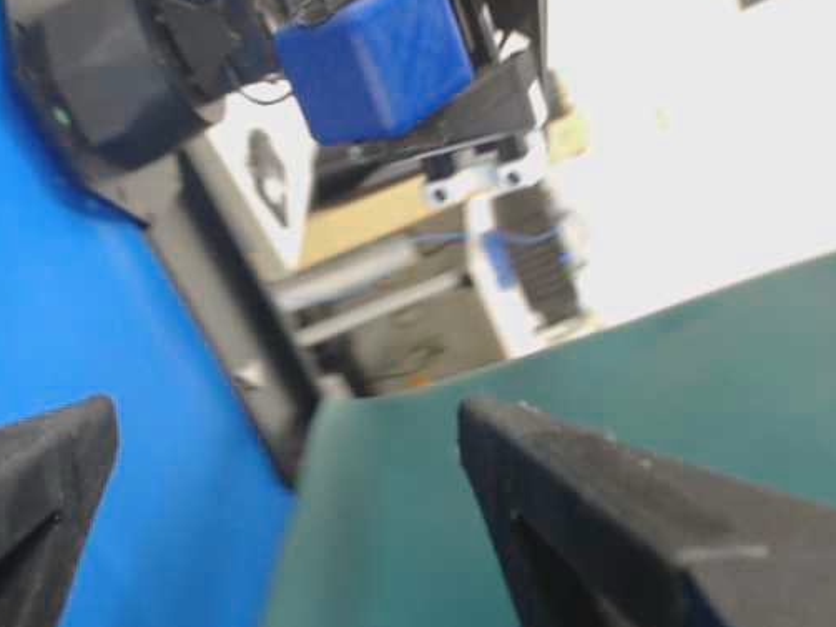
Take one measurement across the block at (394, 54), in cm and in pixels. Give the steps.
Physical span ≈ 5.4 cm
Edge pixels: (298, 97), (458, 27)
Span in pixels = √((458 - 298)² + (97 - 27)²) = 175 px
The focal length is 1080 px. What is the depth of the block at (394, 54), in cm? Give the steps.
Distance from the camera = focal length · physical span / span in pixels = 1080 · 5.4 / 175 = 33.3 cm
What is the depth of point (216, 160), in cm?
109.0
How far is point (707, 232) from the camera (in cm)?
280.8
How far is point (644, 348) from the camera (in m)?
0.88
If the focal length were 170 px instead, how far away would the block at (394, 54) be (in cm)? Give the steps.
Distance from the camera = focal length · physical span / span in pixels = 170 · 5.4 / 175 = 5.2 cm
